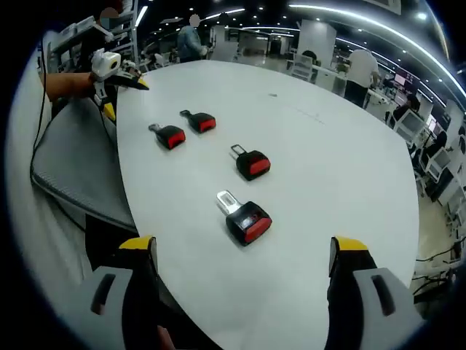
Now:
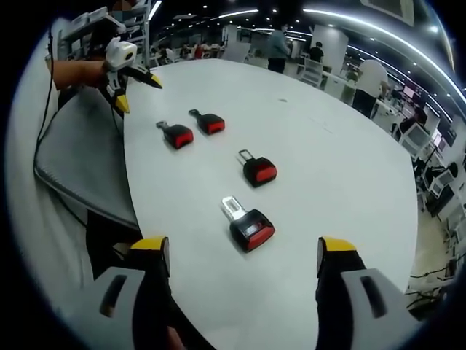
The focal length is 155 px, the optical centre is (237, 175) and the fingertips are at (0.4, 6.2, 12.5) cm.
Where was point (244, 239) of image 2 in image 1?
[241, 232]
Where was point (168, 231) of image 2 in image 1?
[164, 229]
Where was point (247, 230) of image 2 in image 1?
[243, 223]
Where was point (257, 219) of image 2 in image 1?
[252, 211]
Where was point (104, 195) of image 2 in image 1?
[101, 199]
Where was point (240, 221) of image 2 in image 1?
[236, 214]
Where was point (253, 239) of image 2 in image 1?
[249, 231]
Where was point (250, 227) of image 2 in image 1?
[245, 219]
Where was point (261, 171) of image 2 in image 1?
[254, 164]
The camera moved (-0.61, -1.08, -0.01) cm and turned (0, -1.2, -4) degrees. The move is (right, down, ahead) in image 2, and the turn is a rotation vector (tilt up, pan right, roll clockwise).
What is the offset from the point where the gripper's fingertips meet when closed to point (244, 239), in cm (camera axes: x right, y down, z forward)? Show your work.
Match in image 1: (241, 232)
Lens distortion: small
Without the rotation = (241, 232) rotated by (0, 1.2, 4) degrees = (240, 232)
Disparity in y = 232 - 239 = -7 px, too small to triangulate
Depth ~ 19.5 cm
Right of the camera ~ 1.0 cm
Down from the camera ~ 8.5 cm
Offset = (right, down, depth) - fingertips = (1.0, 8.5, 19.5) - (0.4, 6.2, 12.5) = (0.6, 2.3, 7.0) cm
If I closed now, would that point be between the fingertips? no
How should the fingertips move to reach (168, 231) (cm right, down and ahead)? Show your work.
Match in image 1: (164, 229)
Lens distortion: too large to triangulate
Depth ~ 21.3 cm
Right of the camera ~ -10.7 cm
Down from the camera ~ 8.7 cm
Offset = (right, down, depth) - fingertips = (-10.7, 8.7, 21.3) - (0.4, 6.2, 12.5) = (-11.1, 2.5, 8.8) cm
If I closed now, would that point be between the fingertips? no
